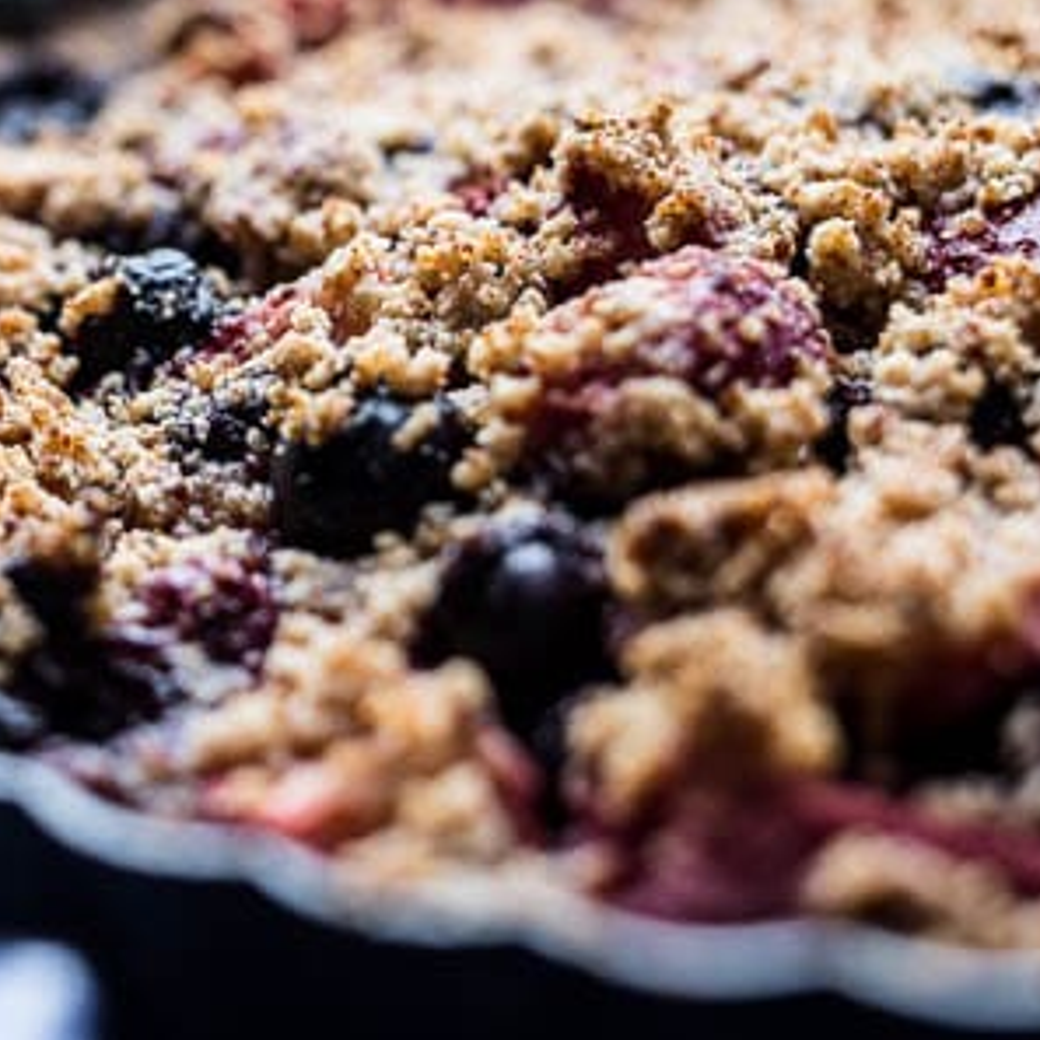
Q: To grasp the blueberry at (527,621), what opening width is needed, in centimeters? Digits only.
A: 1.2
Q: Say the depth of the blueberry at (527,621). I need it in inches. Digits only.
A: 9.8
